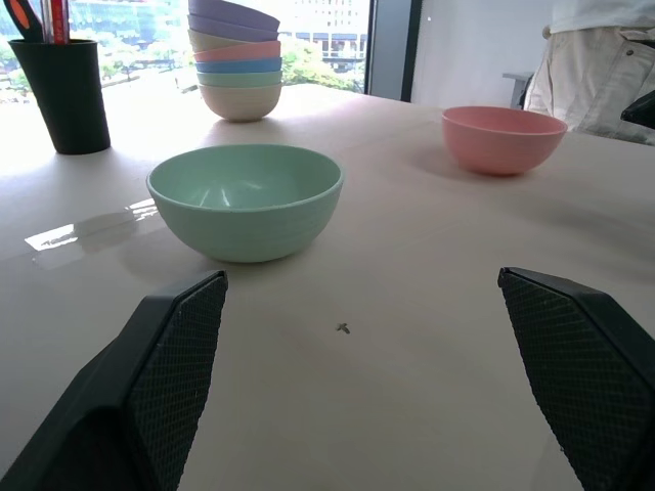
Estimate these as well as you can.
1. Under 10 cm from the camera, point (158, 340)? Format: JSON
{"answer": true}
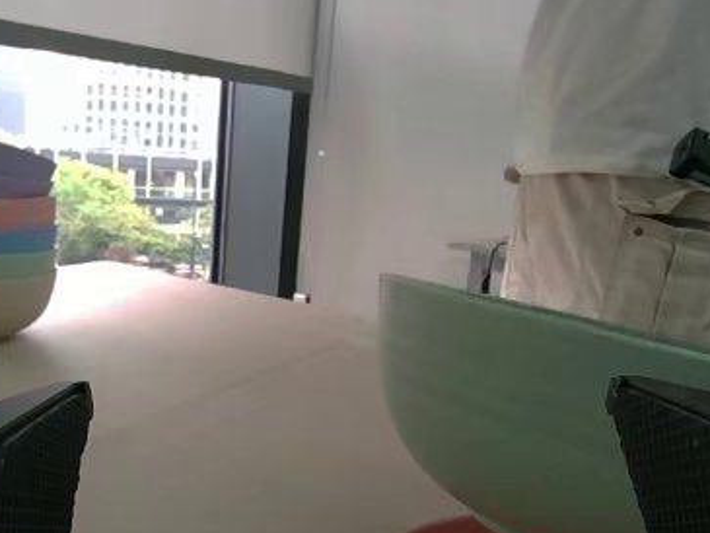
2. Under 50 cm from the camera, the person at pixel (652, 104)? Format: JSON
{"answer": false}
